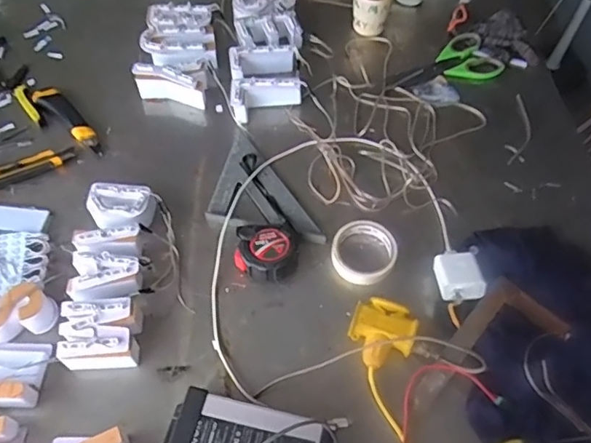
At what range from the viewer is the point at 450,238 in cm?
79.6

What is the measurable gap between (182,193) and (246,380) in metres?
0.300

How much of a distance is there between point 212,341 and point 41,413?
215mm

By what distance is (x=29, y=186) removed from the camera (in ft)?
2.701

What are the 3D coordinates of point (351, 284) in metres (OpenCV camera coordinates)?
(0.079, 0.088, 0.761)

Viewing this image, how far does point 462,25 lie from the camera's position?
1.051 metres

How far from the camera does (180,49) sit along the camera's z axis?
93.4 cm

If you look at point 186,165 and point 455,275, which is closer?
point 455,275

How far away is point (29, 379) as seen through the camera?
640mm

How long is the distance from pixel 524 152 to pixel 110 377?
714 mm

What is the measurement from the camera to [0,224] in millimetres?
783

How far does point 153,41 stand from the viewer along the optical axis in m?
0.953

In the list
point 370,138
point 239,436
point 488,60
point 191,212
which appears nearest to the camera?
point 239,436

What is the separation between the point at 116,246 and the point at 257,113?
35.6 cm

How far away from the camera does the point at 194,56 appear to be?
93.1 centimetres

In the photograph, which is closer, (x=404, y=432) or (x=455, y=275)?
(x=404, y=432)

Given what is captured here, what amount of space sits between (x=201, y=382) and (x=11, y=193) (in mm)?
415

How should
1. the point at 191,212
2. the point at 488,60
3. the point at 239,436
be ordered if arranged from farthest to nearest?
the point at 488,60, the point at 191,212, the point at 239,436

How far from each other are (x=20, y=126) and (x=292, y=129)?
0.443 metres

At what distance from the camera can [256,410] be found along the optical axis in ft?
2.045

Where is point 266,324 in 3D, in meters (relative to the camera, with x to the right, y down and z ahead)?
(-0.040, 0.139, 0.733)

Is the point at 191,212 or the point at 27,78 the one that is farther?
the point at 27,78

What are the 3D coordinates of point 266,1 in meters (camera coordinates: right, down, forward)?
(-0.054, -0.415, 1.020)
